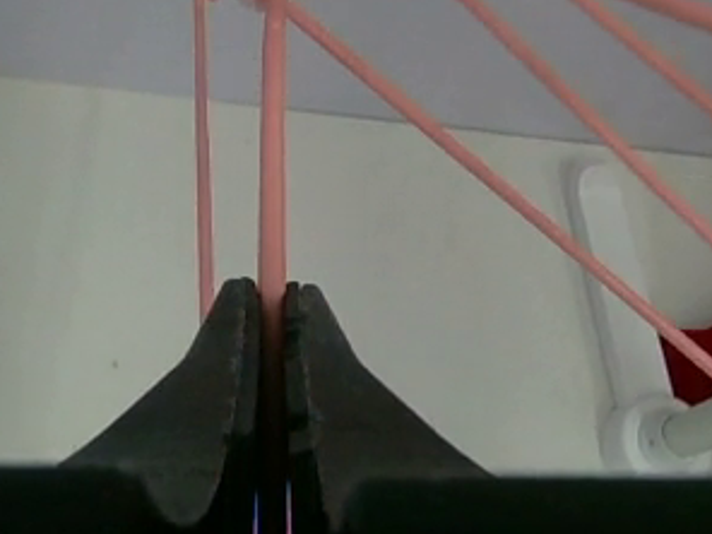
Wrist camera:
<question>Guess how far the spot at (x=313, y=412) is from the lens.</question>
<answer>0.093 m.</answer>
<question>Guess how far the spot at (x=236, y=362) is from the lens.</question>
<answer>0.107 m.</answer>
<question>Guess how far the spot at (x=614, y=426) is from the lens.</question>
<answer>0.571 m.</answer>
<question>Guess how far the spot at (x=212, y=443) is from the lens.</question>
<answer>0.084 m.</answer>
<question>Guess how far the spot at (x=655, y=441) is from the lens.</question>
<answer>0.553 m.</answer>
